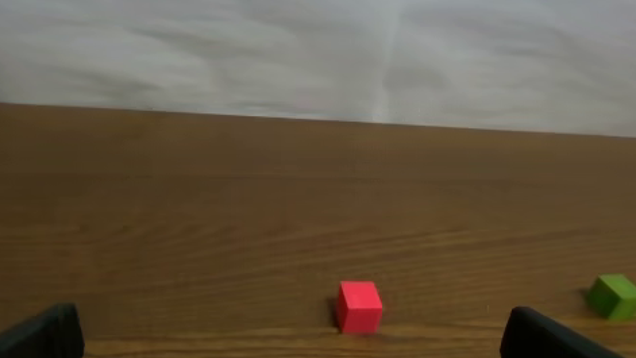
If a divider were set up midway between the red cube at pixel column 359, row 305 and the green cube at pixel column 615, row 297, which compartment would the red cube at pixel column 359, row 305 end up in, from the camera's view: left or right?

left

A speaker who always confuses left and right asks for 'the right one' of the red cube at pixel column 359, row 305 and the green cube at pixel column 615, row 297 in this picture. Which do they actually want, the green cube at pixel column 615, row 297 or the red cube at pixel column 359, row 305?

the red cube

